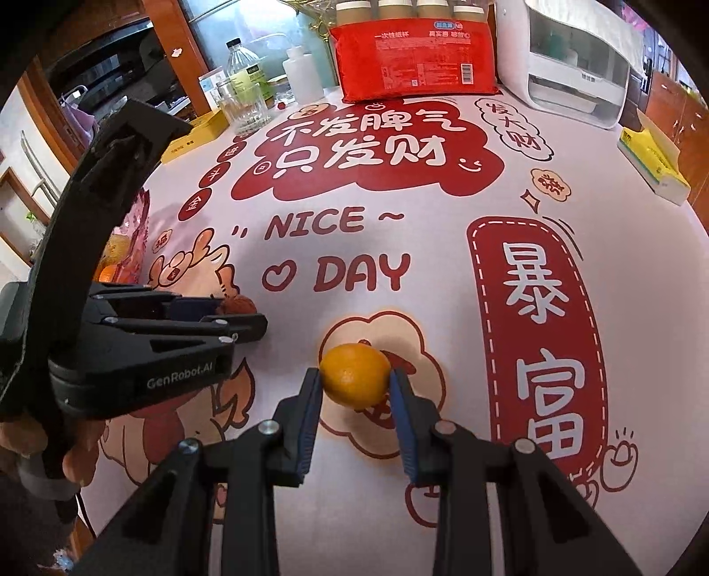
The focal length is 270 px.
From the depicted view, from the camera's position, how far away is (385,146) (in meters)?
0.281

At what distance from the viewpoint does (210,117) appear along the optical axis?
0.410 meters

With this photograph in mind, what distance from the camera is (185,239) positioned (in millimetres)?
270

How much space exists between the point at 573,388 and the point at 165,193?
0.590m

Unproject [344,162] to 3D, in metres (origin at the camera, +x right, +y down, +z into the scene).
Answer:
(-0.013, -0.161, 0.276)

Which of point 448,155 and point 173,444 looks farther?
point 448,155

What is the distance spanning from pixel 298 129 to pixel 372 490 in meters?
0.457

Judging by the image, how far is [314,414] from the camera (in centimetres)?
9.9

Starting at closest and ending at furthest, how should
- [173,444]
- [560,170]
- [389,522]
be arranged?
[389,522], [173,444], [560,170]

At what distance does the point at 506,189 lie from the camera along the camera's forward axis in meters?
0.216

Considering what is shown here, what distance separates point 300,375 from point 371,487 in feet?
0.273

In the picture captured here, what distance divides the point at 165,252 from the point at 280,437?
0.302m

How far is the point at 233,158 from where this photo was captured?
35.1cm

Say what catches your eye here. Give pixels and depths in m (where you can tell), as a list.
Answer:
- glass jar (244, 107)
- lychee (239, 305): 0.175 m
- red package (417, 58)
- white appliance (576, 67)
- tissue box (652, 164)

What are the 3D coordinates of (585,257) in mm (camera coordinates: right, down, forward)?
(195, -41, 167)

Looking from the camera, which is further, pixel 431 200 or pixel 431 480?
pixel 431 200

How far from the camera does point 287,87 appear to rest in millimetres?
419

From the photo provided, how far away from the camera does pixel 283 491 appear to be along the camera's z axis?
132 mm
